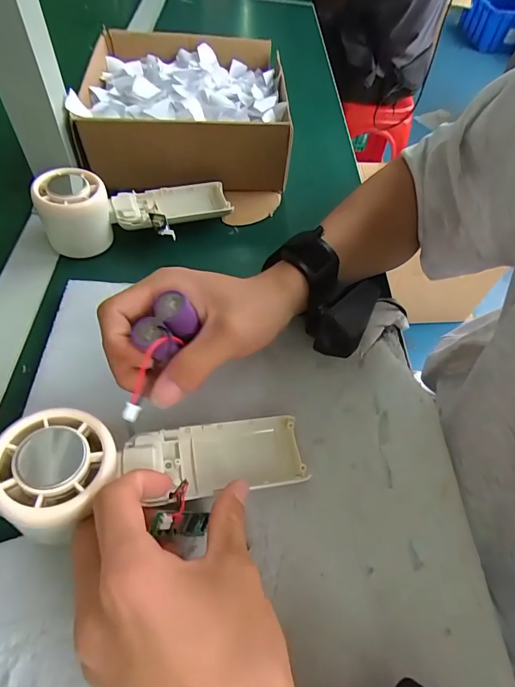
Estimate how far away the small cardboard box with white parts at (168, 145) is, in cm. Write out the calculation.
Opposite edges: (71, 127), (292, 127)
Physical size ≈ 24.8 cm
Size in pixels = 292 - 71 = 221 px
Focal length ≈ 390 px
Depth = focal length · physical size / size in pixels = 390 · 24.8 / 221 = 43.8 cm
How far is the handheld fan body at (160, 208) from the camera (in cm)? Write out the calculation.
Opposite edges: (34, 210), (233, 210)
Physical size ≈ 17.6 cm
Size in pixels = 233 - 34 = 199 px
Depth = focal length · physical size / size in pixels = 390 · 17.6 / 199 = 34.5 cm
